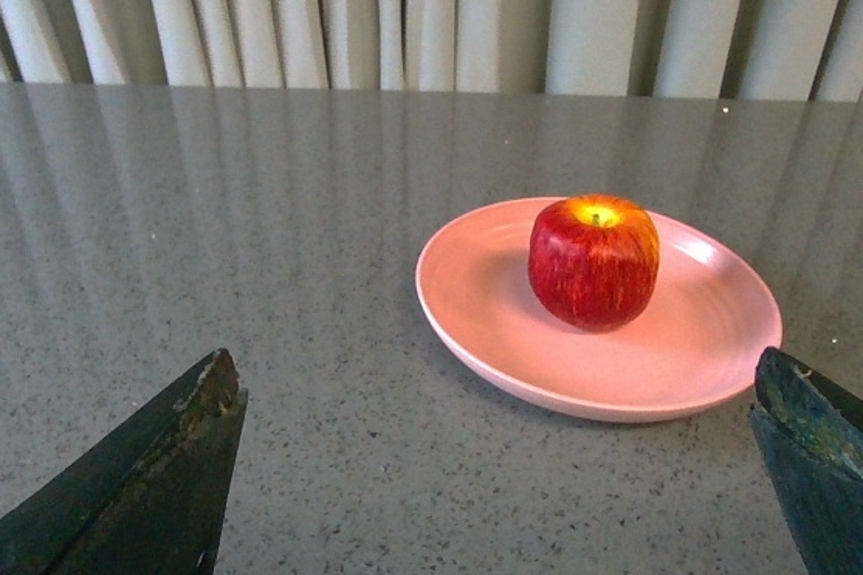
- Where would the plate at (687, 357) land, top or bottom, once the image is given a quarter-turn clockwise?
(A) bottom (B) top
- A
- Were the apple moved across to the gripper's other side, would it appear right of the gripper in the image?
(A) no (B) yes
- A
- If you kept only the pixel columns with index above width / 2, would the apple still be visible?
(A) yes (B) no
- A
